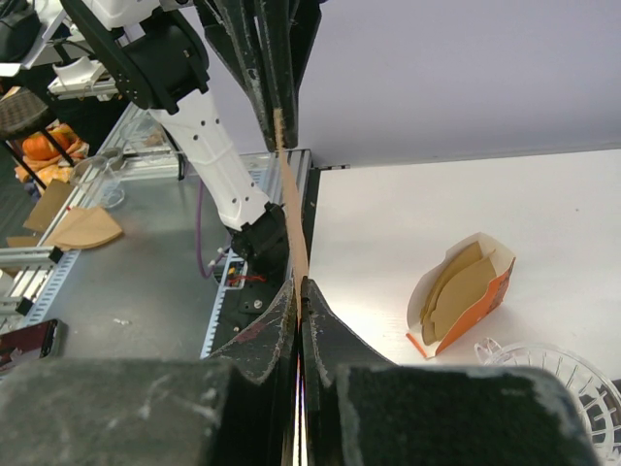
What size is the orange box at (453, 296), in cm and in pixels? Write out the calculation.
Actual size ≈ 18.7 cm
Opposite edges: (410, 340), (505, 245)
Apparent size = √((505 − 410)² + (340 − 245)²) = 134 px
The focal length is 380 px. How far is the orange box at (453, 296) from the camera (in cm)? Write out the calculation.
Depth = focal length × actual size ÷ apparent size = 380 × 18.7 ÷ 134 = 53.0 cm
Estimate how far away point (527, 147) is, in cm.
79.1
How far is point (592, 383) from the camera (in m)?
0.299
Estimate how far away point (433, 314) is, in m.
0.520
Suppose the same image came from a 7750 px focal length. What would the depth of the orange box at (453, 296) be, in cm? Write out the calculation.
Depth = focal length × actual size ÷ apparent size = 7750 × 18.7 ÷ 134 = 1081.5 cm
